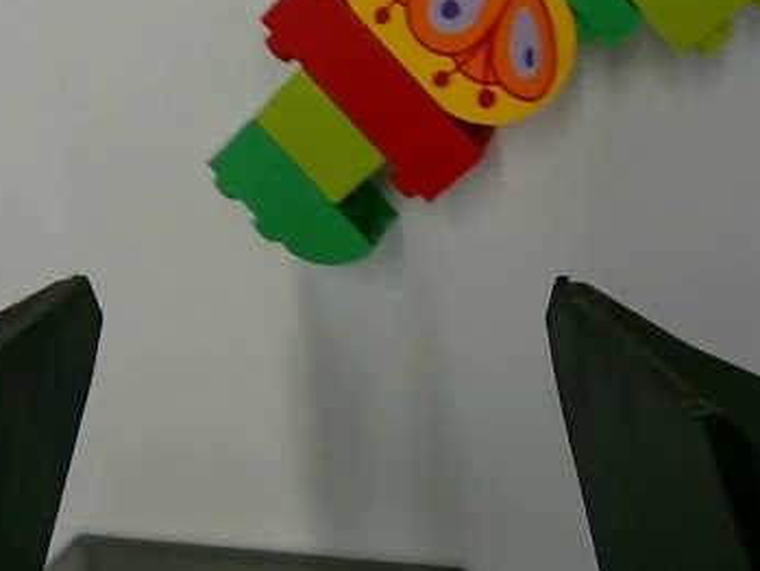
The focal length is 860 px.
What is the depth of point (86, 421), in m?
0.31
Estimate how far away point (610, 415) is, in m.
0.12
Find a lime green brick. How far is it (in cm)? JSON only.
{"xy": [310, 127], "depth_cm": 21.8}
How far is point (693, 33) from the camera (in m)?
0.19
